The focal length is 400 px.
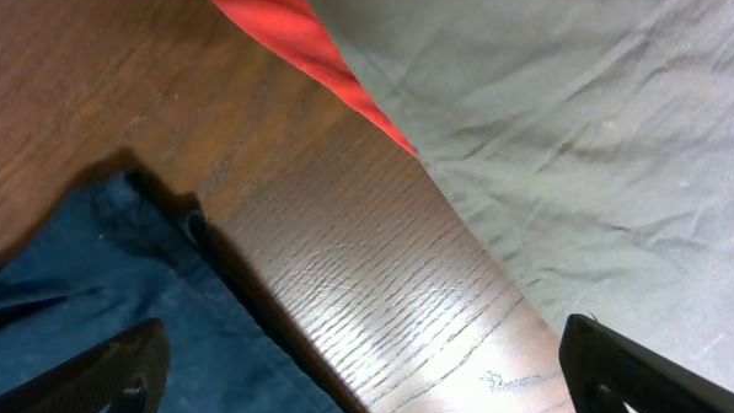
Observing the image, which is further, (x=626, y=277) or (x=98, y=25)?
(x=626, y=277)

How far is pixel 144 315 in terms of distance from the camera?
22.3 cm

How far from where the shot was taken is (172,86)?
193mm

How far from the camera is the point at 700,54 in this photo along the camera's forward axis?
0.629 feet

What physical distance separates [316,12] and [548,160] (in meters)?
0.136

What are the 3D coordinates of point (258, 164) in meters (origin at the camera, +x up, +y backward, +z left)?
(0.022, -0.207, 0.056)

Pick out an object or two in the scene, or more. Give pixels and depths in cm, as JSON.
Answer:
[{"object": "pale garment", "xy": [588, 144], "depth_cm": 20.3}]

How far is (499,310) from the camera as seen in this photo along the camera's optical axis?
24.0 cm

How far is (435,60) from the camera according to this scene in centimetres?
18.6

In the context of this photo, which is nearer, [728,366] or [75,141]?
[75,141]

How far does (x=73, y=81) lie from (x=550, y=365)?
31.1 cm

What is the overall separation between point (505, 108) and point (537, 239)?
0.076 meters

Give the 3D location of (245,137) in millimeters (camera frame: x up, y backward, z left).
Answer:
(36, -203, 62)

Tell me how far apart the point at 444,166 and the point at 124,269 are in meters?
0.181

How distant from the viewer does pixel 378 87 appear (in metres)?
0.190

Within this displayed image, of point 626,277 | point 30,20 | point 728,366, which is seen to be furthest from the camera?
point 728,366

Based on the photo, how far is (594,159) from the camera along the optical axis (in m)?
0.206

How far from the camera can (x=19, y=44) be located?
0.183m
